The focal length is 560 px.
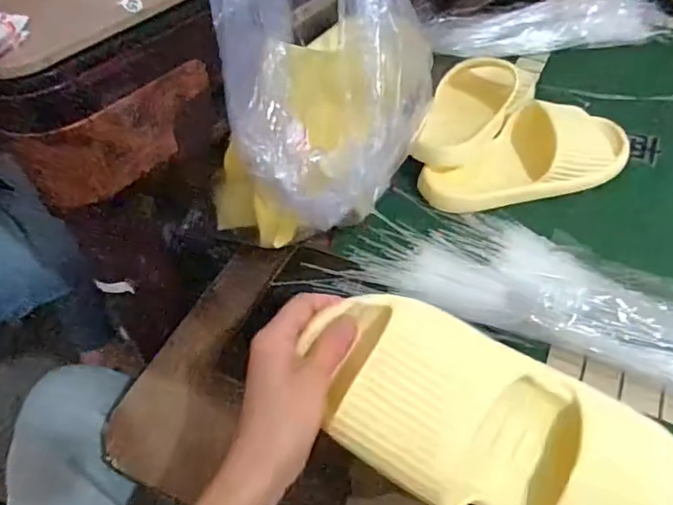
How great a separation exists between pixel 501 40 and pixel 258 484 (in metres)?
0.74

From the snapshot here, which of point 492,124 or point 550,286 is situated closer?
point 550,286

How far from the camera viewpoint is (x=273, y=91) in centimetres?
44.3

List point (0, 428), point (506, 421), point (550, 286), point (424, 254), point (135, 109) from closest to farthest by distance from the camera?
point (506, 421) → point (135, 109) → point (550, 286) → point (424, 254) → point (0, 428)

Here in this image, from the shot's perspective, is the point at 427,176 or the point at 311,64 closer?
the point at 311,64

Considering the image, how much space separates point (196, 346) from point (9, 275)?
23.0 cm

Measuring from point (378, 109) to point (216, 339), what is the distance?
26.1 centimetres

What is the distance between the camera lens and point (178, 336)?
1.739 feet

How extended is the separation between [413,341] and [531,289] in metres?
0.21

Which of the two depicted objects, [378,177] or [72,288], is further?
[72,288]

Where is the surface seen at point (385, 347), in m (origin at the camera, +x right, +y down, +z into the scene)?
(0.031, 0.059, 0.346)

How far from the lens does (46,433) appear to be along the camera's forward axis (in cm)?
51.2

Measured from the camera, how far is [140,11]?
385 millimetres

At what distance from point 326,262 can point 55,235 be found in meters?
0.29

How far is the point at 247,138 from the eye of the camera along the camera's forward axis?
1.447 ft

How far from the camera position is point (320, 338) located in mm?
364

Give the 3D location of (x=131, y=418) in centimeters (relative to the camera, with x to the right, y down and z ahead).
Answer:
(-17.4, 14.1, 48.2)

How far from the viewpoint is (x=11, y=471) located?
50.6cm

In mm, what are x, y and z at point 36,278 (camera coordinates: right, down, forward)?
(-318, 27, 601)

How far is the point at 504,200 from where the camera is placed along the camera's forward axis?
0.61 metres

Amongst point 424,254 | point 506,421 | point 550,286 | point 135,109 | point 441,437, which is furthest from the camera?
point 424,254

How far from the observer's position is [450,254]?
0.55 metres

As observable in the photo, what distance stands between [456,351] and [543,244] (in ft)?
0.81
